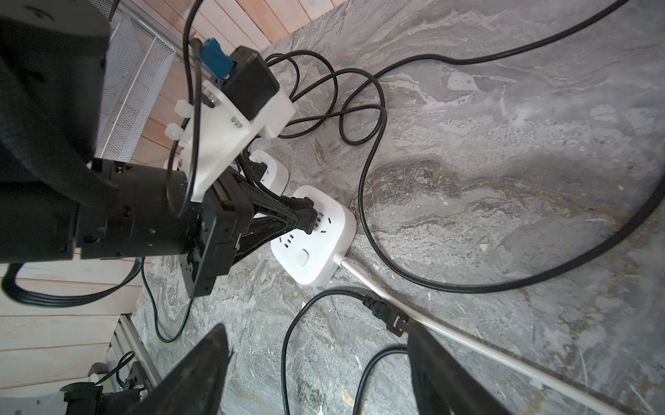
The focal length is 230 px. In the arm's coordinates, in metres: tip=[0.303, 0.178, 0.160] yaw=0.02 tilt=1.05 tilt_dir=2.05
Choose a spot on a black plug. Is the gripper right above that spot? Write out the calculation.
Black plug: at (396, 319)
Going straight down, the gripper lands at: (425, 328)
Gap right in the image ≈ -0.016 m
Gap up in the image ≈ 0.006 m
Image right, in the arm's axes = (cos(yaw), sin(yaw)) = (cos(0.02), sin(0.02)) = (1.000, 0.020)
Image up, in the arm's axes = (-sin(yaw), cos(yaw)) = (-0.020, 1.000)
Move = gap right * image right + gap up * image up = -0.016 * (1.000, 0.020) + 0.006 * (-0.020, 1.000) = (-0.016, 0.006) m
Target = tip + move = (0.303, 0.178) + (-0.016, 0.006) = (0.287, 0.184) m
Length of the move = sqrt((-0.016)^2 + 0.006^2) = 0.017 m
Lined up (within 0.02 m)? 0.017 < 0.02, so yes
